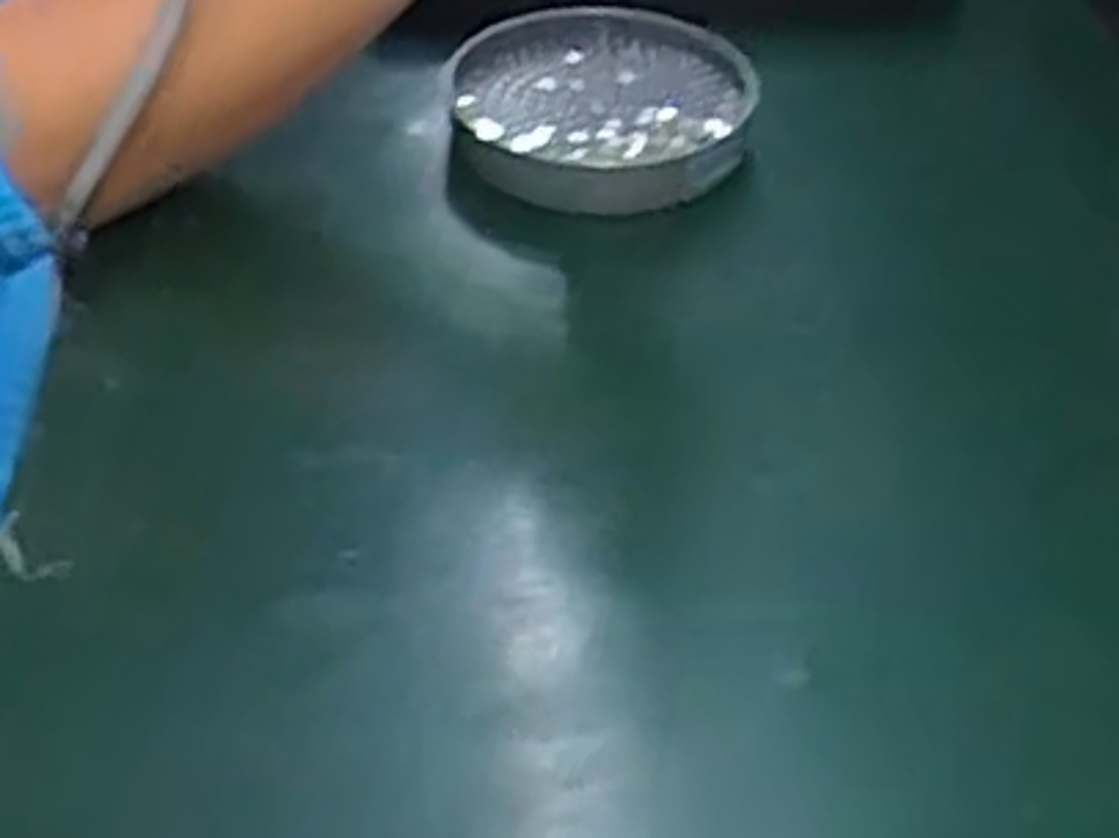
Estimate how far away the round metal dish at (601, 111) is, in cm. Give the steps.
Opposite edges: (444, 96), (759, 96)
True size ≈ 12.2 cm
Size in the image = 759 - 444 = 315 px
Focal length ≈ 1640 px
Distance from the camera = focal length × true size / size in the image = 1640 × 12.2 / 315 = 63.5 cm
